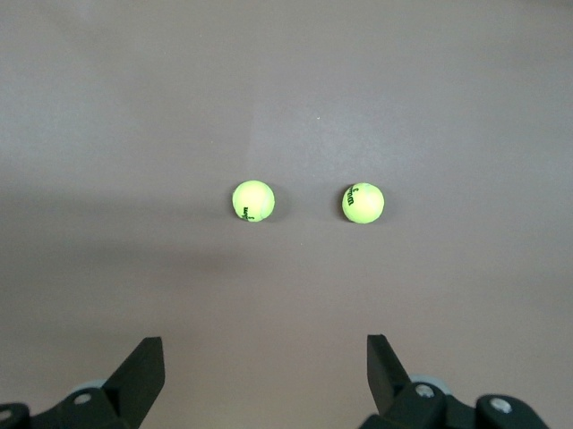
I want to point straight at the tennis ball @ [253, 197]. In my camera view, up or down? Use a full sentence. Per the wrist feed, pointing the jaws at the tennis ball @ [253, 197] needs a move up.
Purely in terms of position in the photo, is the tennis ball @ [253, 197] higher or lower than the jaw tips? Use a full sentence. In the photo, the tennis ball @ [253, 197] appears higher than the jaw tips.
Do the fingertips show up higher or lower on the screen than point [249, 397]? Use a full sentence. The fingertips are higher in the image.
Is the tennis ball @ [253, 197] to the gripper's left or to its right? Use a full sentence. Relative to the gripper, the tennis ball @ [253, 197] is on the left.
